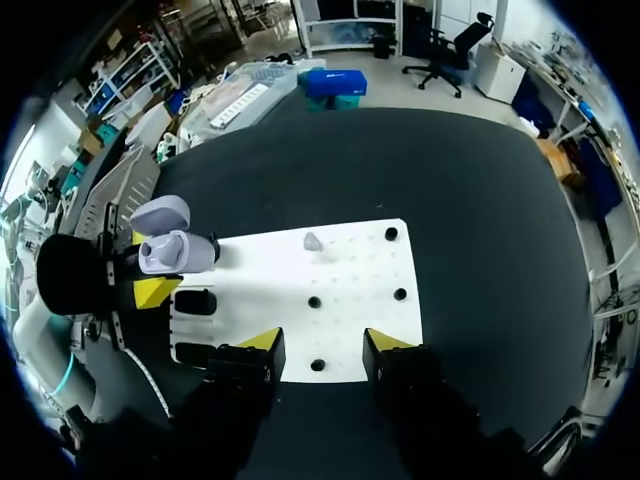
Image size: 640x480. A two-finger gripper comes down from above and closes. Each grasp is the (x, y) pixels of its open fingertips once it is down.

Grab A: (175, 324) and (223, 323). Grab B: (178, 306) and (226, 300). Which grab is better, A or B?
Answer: B

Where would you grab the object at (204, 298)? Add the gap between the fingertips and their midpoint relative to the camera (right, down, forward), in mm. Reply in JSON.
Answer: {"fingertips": [[199, 324], [201, 283]], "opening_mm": 49, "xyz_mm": [-144, 61, 209]}

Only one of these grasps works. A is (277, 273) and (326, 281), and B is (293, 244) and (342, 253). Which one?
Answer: B

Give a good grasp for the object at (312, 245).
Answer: [[298, 258], [331, 240]]

